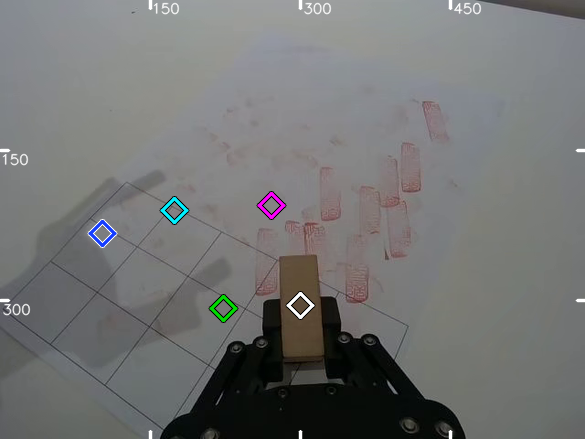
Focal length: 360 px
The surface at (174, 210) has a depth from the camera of 22 cm.
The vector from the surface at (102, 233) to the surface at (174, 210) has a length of 5 cm.
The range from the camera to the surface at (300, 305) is 16 cm.
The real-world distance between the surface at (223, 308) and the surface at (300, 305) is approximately 5 cm.
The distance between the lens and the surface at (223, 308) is 19 cm.
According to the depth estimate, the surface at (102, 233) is 21 cm from the camera.
